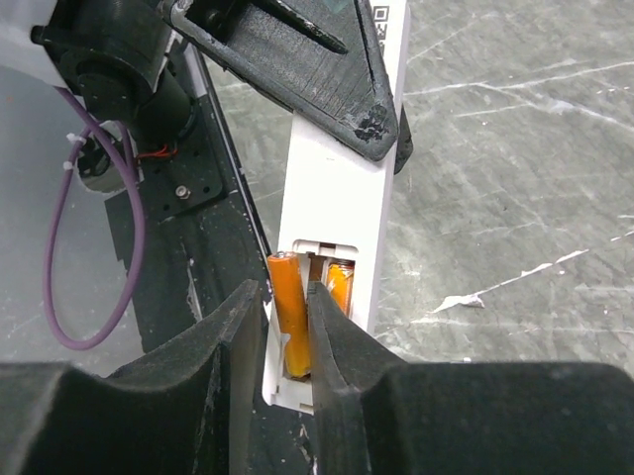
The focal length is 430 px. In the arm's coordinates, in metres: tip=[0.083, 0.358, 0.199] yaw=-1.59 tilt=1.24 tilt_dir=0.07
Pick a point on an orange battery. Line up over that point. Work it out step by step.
Orange battery: at (283, 262)
Spot straight below the gripper: (282, 289)
Gap right in the picture ~ 0.004 m
Gap up in the picture ~ 0.005 m
Picture right, in the arm's axes = (cos(yaw), sin(yaw)) = (cos(-1.59), sin(-1.59)) = (-0.019, -1.000)
Picture up, in the arm's axes = (-sin(yaw), cos(yaw)) = (1.000, -0.019)
Move = gap right * picture right + gap up * picture up = 0.004 * (-0.019, -1.000) + 0.005 * (1.000, -0.019) = (0.005, -0.004) m
Goal = tip + move = (0.083, 0.358) + (0.005, -0.004) = (0.088, 0.354) m
Distance to move = sqrt(0.005**2 + (-0.004)**2) = 0.006 m
Already lined up (within 0.02 m)? 0.006 < 0.02, so yes
